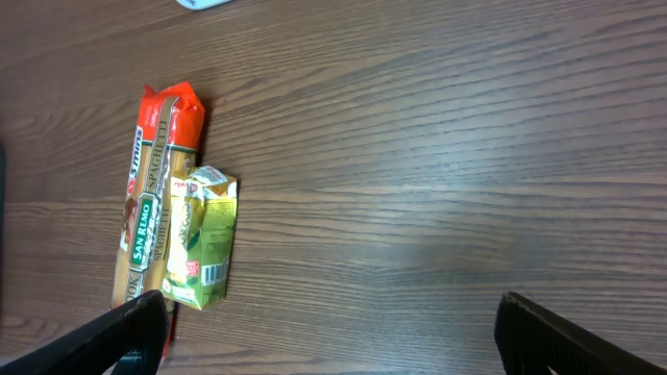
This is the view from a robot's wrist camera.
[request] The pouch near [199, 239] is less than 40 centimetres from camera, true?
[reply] yes
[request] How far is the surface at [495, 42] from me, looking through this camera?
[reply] The camera sees the surface at [495, 42] at a depth of 28.2 centimetres.
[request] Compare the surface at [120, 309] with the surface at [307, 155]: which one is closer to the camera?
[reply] Between the surface at [120, 309] and the surface at [307, 155], the one more in the foreground is the surface at [120, 309].
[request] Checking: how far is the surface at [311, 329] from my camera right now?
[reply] From the viewpoint of this photo, the surface at [311, 329] is 32.6 centimetres away.
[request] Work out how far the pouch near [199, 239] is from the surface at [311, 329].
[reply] Measured point to point, the pouch near [199, 239] and the surface at [311, 329] are 14.0 centimetres apart.
